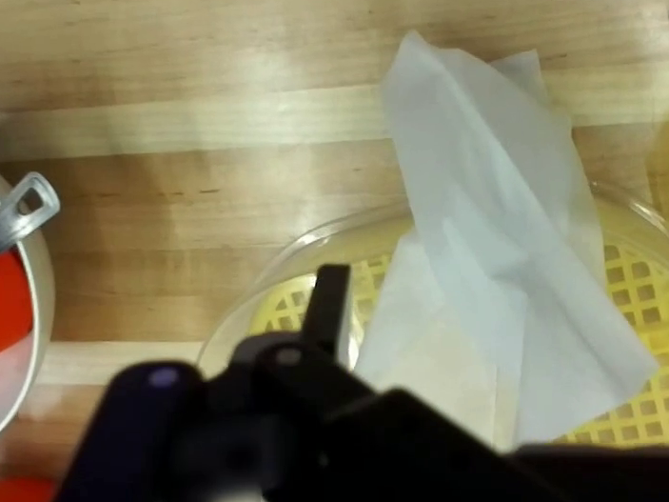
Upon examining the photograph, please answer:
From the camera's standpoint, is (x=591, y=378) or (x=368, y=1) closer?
(x=591, y=378)

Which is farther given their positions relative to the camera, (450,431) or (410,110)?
(410,110)

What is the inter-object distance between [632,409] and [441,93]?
0.175 metres

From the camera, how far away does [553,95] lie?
313mm

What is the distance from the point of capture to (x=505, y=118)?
0.267 meters

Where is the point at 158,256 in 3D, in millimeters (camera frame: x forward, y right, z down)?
(399, -96, 3)

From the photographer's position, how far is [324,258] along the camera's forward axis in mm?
354

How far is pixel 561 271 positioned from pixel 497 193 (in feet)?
0.121

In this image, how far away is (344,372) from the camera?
0.376ft

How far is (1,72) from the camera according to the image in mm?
400

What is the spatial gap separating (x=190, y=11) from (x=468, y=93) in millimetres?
163

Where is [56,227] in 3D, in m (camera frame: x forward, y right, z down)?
(0.414, -0.155, -0.014)

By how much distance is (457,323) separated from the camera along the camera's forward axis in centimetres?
27.8

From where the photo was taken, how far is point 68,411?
445mm

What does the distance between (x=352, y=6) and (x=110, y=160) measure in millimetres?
158

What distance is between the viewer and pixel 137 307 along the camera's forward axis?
41.2 cm

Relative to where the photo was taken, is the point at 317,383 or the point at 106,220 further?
the point at 106,220

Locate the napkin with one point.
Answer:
[510, 242]
